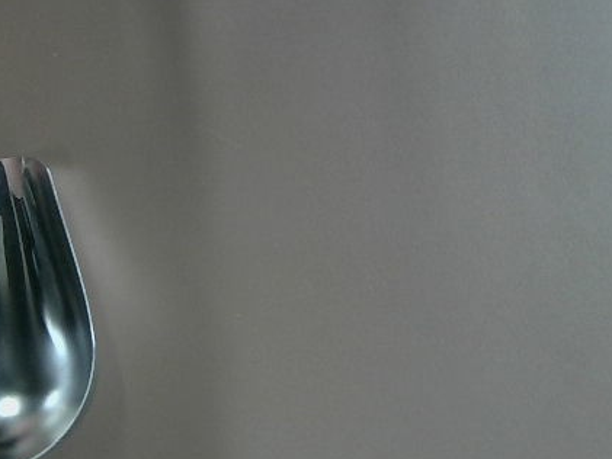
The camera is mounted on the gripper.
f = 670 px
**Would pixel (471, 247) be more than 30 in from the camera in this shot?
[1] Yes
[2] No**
[2]

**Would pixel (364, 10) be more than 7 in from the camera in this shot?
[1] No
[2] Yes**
[2]

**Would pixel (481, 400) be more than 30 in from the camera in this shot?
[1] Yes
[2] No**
[2]

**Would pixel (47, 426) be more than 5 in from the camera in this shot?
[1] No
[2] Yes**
[2]

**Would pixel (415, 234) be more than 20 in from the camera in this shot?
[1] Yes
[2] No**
[2]

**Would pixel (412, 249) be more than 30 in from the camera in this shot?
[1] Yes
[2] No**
[2]

